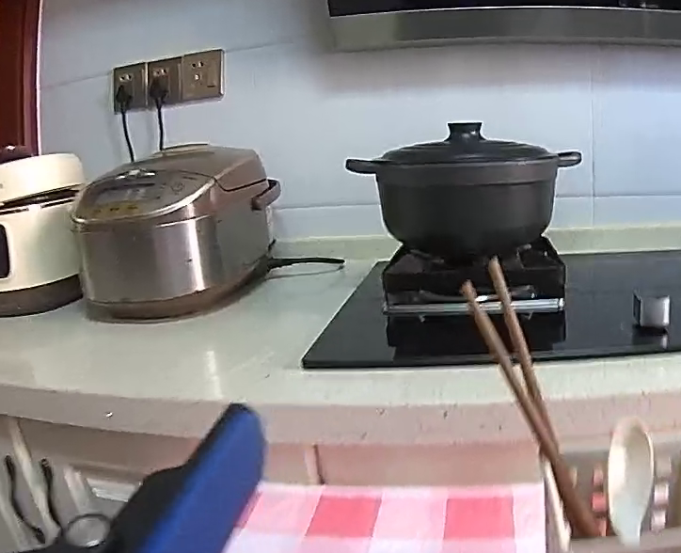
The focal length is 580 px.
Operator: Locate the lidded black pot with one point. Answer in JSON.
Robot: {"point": [462, 198]}
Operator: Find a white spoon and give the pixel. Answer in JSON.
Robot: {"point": [628, 481]}
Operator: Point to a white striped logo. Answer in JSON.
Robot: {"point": null}
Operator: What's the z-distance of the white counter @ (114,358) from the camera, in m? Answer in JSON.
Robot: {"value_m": 0.630}
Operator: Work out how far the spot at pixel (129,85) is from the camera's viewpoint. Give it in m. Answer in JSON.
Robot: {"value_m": 1.097}
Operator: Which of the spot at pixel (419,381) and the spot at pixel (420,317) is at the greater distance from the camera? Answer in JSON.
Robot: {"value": "spot at pixel (420,317)"}
